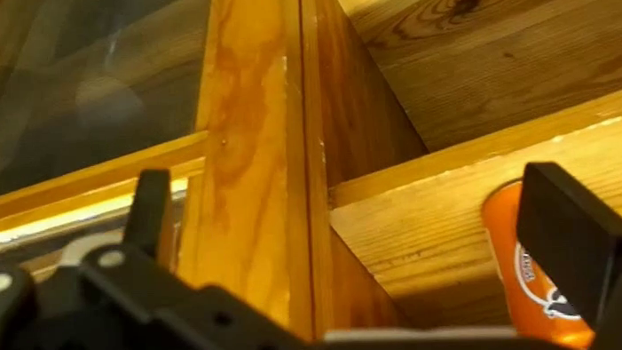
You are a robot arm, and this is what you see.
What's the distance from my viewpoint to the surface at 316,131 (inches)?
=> 16.4 in.
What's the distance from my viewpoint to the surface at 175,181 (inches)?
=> 14.8 in.
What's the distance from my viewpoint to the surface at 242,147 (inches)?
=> 14.2 in.
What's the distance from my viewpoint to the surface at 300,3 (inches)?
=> 18.6 in.
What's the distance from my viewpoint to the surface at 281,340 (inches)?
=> 3.5 in.
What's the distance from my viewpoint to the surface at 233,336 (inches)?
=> 3.5 in.
